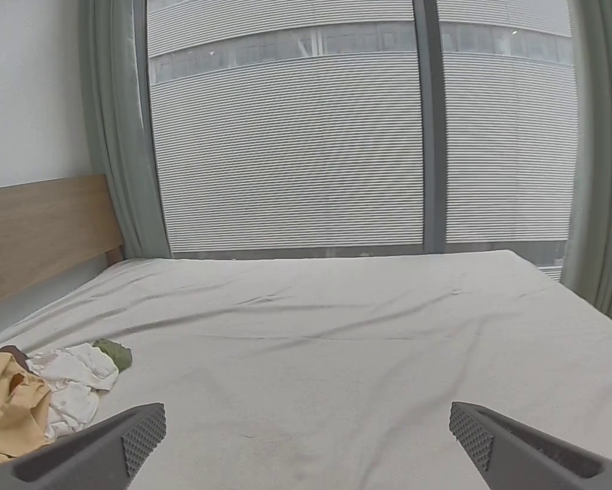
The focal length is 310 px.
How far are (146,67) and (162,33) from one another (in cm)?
20.2

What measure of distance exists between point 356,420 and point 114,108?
1.615 m

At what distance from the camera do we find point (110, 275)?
4.221 feet

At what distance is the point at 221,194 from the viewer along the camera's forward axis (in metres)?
1.525

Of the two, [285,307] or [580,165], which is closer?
[285,307]

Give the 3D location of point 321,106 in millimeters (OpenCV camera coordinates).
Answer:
(72, -651, 1376)

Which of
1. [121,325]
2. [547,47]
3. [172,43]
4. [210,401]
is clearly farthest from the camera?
[172,43]

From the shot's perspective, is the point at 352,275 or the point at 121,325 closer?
the point at 121,325

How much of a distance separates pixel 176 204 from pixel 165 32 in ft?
3.078

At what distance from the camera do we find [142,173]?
1.391 metres

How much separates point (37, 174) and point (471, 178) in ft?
6.326

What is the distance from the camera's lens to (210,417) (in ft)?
1.647

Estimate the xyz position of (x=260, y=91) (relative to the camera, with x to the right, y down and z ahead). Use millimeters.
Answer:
(-220, -740, 1390)

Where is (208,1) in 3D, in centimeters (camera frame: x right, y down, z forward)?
(-50.3, -125.5, 130.1)

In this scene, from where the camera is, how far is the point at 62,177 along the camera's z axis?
1.217 metres

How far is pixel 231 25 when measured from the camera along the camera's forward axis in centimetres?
132.2

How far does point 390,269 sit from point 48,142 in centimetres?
161.8

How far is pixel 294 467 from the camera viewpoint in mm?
395

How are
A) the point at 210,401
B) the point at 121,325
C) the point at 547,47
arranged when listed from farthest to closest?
1. the point at 547,47
2. the point at 121,325
3. the point at 210,401

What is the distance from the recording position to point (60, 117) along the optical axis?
3.888 feet

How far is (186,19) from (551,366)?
2.012 meters

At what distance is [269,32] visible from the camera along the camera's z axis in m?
1.315

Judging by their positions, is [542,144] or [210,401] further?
[542,144]
